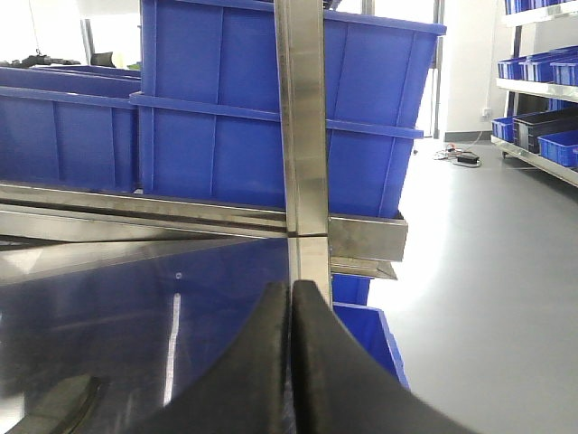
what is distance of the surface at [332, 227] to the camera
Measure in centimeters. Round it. 74
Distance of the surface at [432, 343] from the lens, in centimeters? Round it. 193
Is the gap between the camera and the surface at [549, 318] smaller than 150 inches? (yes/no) yes
